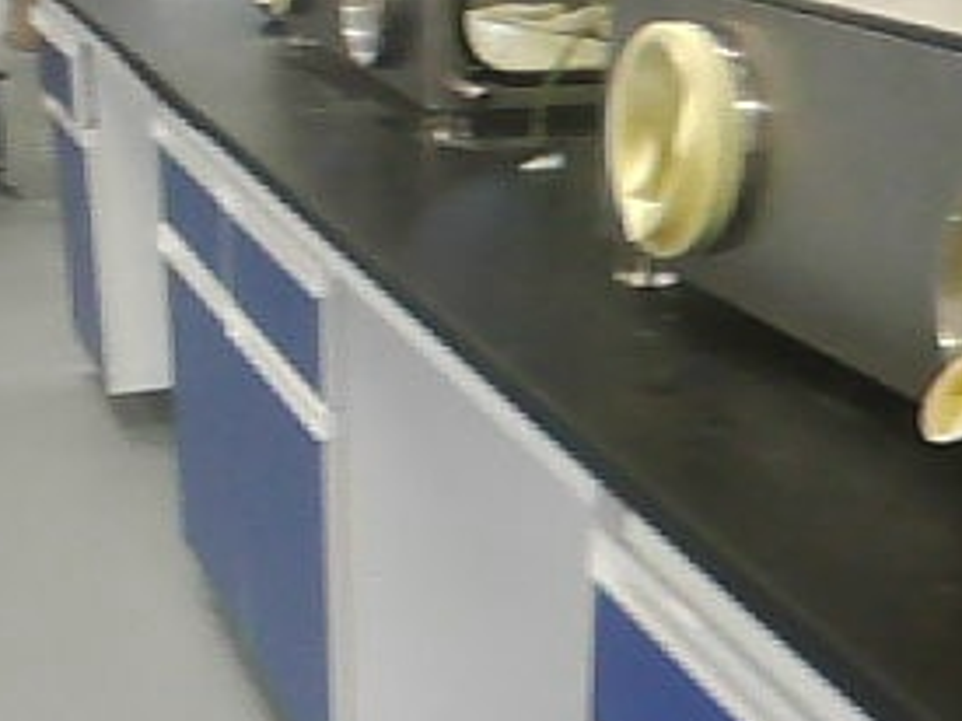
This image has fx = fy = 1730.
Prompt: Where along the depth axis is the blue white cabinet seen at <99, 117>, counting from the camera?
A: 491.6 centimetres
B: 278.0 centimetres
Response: B

